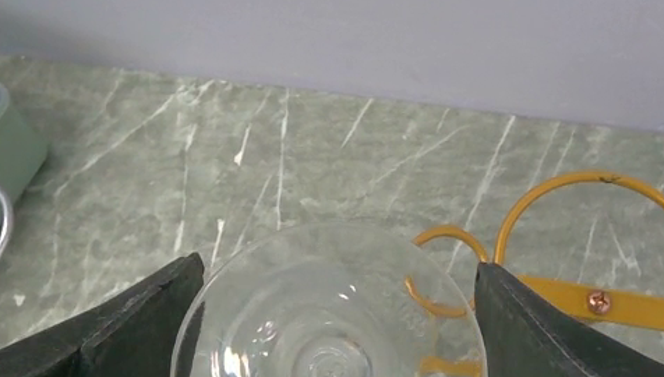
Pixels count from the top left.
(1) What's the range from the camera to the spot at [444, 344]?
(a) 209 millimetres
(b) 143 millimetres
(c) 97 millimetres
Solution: (b) 143 millimetres
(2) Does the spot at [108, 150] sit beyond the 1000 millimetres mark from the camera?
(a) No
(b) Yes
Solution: (a) No
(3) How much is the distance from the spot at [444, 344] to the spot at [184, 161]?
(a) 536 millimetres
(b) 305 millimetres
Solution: (a) 536 millimetres
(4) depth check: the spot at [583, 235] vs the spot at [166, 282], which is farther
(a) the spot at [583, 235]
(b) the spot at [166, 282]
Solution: (a) the spot at [583, 235]
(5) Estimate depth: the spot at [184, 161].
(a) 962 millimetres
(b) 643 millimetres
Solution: (b) 643 millimetres
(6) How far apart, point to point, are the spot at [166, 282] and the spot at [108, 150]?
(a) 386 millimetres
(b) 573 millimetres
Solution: (b) 573 millimetres
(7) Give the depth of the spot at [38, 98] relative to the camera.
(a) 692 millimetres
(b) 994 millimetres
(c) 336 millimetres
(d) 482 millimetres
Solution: (a) 692 millimetres
